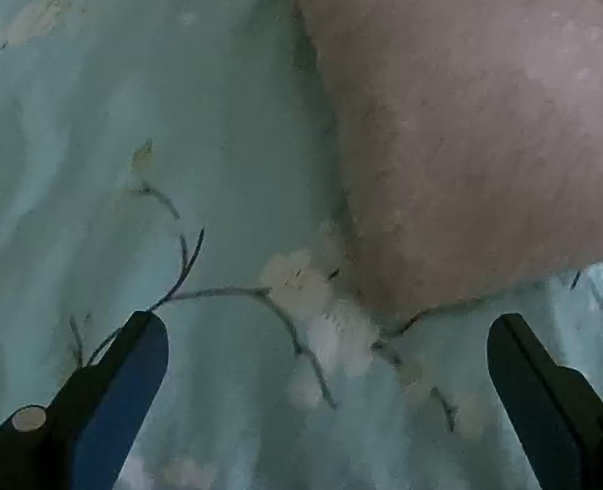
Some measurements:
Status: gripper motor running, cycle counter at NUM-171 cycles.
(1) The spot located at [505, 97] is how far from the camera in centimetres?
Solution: ~17.4 cm
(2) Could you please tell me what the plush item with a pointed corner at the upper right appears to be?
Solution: It looks like a cushion or pillow.
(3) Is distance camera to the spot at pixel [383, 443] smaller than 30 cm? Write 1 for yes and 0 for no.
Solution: 1
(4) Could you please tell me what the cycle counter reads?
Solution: The cycle counter reads NUM-171 cycles.
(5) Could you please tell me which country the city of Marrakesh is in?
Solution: Morocco
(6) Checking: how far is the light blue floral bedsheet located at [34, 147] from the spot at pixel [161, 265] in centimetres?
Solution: ~9.7 cm
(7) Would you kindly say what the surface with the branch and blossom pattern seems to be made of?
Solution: It seems to be made of fabric.
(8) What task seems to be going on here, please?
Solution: Possibly handling bedding
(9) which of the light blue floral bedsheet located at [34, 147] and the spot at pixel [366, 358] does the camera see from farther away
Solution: the light blue floral bedsheet located at [34, 147]
